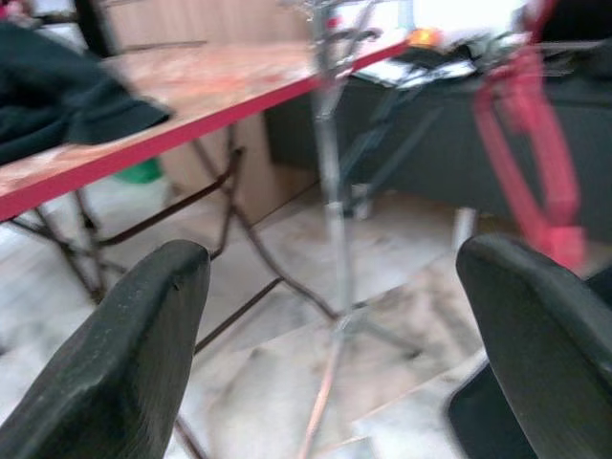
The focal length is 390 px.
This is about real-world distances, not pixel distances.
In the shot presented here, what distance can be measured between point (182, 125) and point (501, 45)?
1063 millimetres

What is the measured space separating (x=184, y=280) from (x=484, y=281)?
68 mm

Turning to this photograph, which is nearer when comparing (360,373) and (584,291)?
(584,291)

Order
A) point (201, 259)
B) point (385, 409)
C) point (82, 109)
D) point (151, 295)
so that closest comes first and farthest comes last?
point (151, 295)
point (201, 259)
point (82, 109)
point (385, 409)

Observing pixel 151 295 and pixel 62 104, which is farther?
pixel 62 104

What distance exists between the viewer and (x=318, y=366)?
1000 millimetres

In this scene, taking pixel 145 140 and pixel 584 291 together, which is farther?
pixel 145 140

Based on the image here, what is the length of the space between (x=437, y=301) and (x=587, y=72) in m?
0.691

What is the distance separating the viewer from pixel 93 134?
43.5 cm

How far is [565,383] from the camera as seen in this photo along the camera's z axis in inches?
2.56

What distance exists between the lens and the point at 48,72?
45.0cm

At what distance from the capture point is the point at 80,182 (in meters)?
0.403

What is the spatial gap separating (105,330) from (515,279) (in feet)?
0.249

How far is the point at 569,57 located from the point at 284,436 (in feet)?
3.828

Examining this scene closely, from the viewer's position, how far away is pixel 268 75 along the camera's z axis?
0.689 meters

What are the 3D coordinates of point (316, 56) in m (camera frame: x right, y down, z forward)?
(0.010, -0.237, 0.532)

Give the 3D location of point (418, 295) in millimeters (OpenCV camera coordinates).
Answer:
(328, 199, 1182)

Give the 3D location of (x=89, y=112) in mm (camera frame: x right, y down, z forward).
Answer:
(-251, -134, 442)

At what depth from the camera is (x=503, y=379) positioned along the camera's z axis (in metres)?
0.084

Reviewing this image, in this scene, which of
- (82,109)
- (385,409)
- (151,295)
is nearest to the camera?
(151,295)

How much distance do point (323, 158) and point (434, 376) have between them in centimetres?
63.6

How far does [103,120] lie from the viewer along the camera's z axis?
0.445 m

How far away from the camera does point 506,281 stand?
82 millimetres
